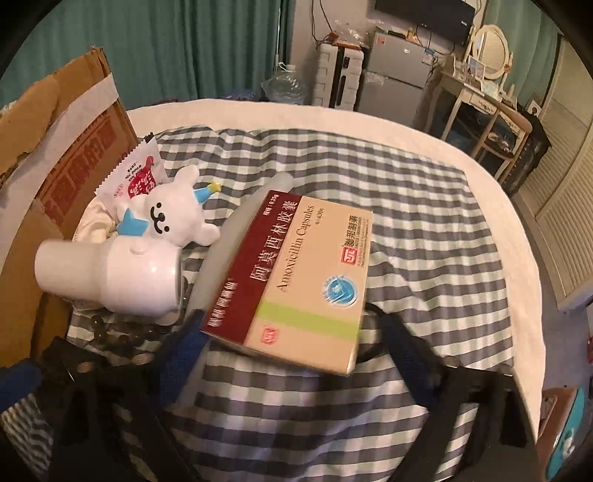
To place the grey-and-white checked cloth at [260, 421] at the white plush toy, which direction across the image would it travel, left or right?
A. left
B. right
A.
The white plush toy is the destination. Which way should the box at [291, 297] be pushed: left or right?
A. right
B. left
B.
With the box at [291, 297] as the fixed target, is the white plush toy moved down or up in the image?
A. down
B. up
A.
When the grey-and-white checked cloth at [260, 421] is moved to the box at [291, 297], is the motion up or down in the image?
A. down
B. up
B.
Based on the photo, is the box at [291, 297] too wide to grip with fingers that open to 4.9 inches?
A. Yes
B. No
B.
